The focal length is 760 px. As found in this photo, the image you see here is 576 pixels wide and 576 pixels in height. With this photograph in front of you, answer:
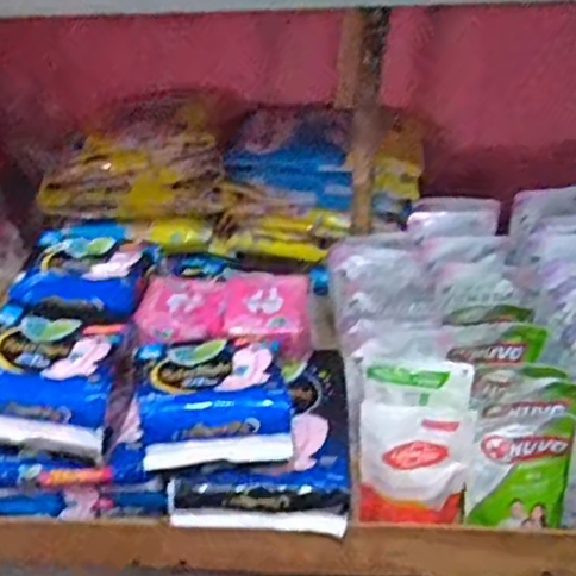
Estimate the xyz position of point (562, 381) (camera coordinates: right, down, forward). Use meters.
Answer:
(0.222, 0.076, 0.631)

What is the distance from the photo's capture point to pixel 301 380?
0.739 m

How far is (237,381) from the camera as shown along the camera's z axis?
23.91 inches

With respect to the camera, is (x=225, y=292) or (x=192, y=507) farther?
(x=225, y=292)

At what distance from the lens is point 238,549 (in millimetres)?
650

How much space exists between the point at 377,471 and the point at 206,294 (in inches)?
9.48

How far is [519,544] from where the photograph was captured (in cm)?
63.4

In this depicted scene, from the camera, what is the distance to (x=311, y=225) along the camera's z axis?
2.762ft

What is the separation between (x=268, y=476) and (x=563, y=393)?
0.251 meters

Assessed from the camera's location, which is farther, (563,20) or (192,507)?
(563,20)

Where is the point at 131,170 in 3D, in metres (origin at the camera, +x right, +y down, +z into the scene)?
(-0.172, -0.128, 0.820)

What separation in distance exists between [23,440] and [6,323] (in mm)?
117

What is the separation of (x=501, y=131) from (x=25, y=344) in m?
0.614

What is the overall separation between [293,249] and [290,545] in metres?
0.350

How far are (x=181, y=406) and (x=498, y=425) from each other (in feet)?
0.824

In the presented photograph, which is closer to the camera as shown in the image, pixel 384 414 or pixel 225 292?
pixel 384 414

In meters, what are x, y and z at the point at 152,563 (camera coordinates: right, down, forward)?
(-0.121, 0.246, 0.663)

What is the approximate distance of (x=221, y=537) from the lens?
0.645m

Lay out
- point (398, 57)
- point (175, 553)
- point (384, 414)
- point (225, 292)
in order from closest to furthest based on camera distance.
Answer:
point (384, 414) < point (175, 553) < point (225, 292) < point (398, 57)

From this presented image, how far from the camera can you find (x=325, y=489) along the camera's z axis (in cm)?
61.4

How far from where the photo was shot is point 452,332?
0.690 meters

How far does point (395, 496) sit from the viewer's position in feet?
2.024

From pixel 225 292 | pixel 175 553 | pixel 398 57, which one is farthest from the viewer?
pixel 398 57
